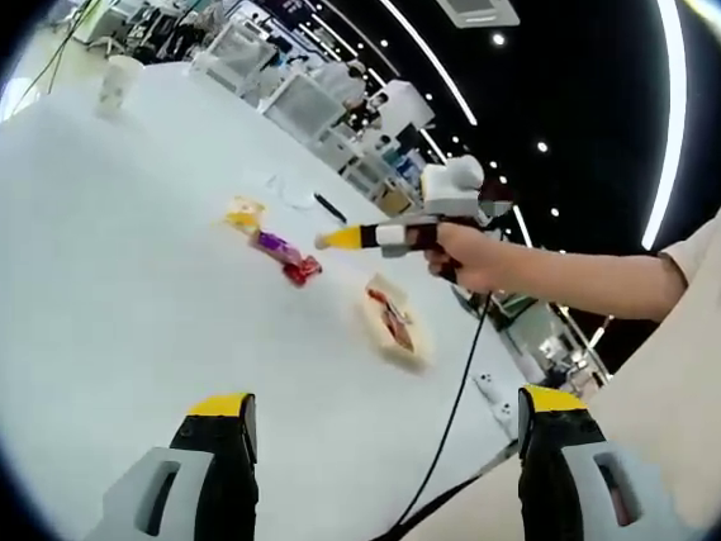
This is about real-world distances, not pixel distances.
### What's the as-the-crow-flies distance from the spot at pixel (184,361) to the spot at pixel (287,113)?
1784mm

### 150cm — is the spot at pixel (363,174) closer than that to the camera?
No

